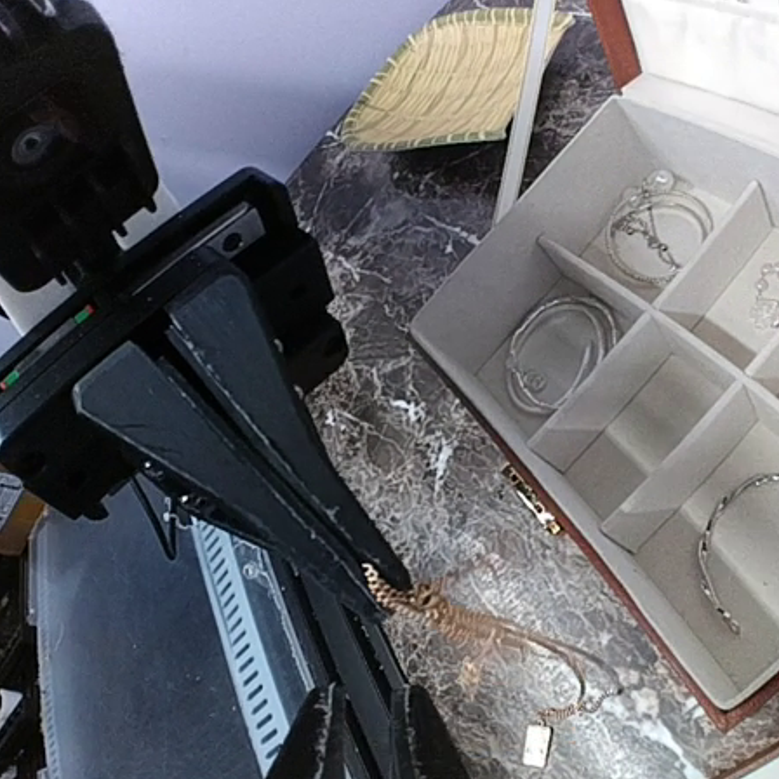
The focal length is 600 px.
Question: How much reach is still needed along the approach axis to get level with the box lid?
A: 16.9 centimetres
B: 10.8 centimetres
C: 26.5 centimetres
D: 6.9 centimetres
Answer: A

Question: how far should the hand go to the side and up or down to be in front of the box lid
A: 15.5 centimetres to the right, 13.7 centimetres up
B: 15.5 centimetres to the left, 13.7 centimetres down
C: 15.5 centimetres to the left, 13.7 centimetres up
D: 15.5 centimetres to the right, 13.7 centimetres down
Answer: A

